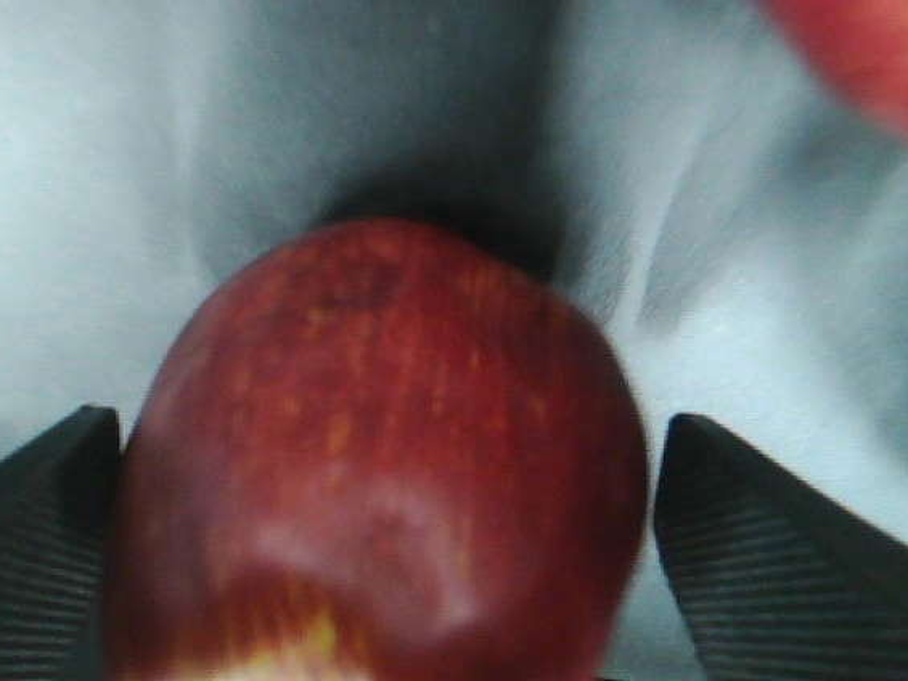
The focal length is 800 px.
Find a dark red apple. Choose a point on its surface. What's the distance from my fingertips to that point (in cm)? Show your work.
Where the fingertips would meet: at (400, 466), depth ≈ 12.0 cm
Dark red apple: at (386, 481), depth ≈ 8.6 cm
Forward = object depth − fingertip depth = 8.6 − 12.0 = -3.4 cm
Right of the fingertips ≈ -0.2 cm
Down from the fingertips ≈ -0.7 cm
Total distance = √(forward² + right² + down²) = √((-3.4)² + (-0.2)² + (-0.7)²) = 3.5 cm
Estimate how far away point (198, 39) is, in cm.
12.7
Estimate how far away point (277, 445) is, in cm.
8.8
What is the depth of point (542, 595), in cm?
8.6
